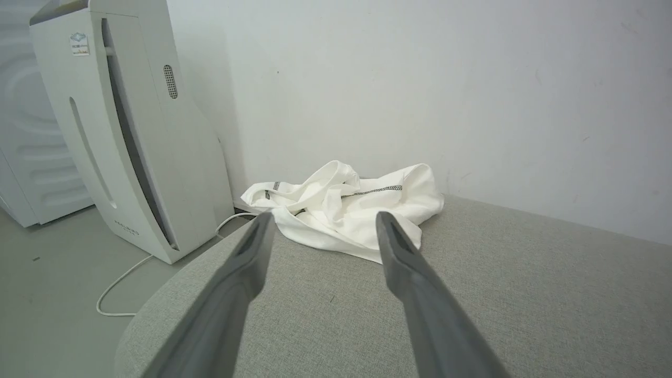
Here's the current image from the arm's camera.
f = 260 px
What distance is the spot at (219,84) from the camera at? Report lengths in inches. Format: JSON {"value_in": 35.9}
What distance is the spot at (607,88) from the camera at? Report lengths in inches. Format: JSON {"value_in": 18.0}
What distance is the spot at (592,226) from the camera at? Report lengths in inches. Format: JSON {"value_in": 21.5}
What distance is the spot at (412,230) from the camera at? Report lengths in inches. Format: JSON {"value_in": 13.0}
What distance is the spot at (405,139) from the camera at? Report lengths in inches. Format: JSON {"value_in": 26.7}
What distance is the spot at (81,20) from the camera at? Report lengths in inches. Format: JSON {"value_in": 21.0}
